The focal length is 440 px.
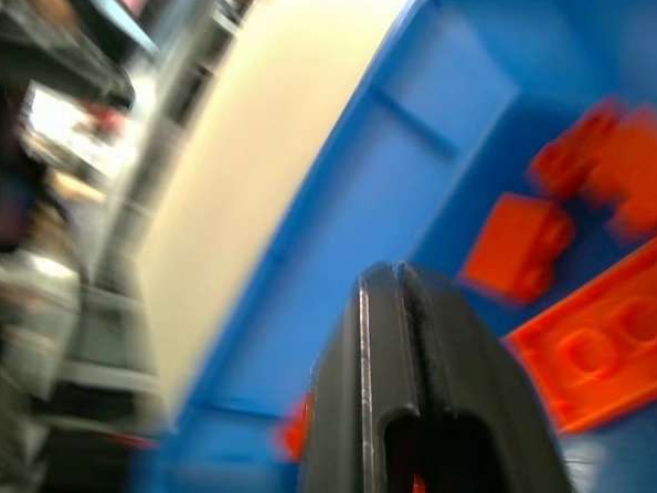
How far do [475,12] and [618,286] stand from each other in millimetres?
121

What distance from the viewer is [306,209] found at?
7.35 inches

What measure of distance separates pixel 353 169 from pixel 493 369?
0.14m

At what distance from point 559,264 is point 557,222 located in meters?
0.01

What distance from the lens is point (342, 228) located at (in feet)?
0.64

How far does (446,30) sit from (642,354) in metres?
0.14

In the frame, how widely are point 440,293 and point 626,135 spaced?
0.361 feet

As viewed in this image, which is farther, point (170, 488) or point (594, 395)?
point (170, 488)

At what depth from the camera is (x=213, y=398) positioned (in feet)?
0.63

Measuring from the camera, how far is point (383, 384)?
0.195ft

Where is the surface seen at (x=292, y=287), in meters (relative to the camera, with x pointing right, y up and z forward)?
(-0.016, -0.018, 0.193)

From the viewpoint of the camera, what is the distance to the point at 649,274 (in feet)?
0.39

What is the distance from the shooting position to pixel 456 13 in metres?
0.18

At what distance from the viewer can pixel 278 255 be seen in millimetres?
187

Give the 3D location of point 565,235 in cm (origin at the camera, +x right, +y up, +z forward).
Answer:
(8.5, 0.4, 15.5)

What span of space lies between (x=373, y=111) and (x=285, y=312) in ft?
0.31

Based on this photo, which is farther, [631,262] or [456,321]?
[631,262]

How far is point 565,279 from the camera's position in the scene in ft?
0.50

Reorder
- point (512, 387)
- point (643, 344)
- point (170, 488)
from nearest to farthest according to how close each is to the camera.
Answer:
point (512, 387) → point (643, 344) → point (170, 488)

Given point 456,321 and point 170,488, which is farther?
point 170,488

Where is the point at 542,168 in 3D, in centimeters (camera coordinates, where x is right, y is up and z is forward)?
(8.2, 3.0, 16.6)

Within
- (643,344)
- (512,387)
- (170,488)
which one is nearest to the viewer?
(512,387)

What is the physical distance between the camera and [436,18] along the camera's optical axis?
0.18m
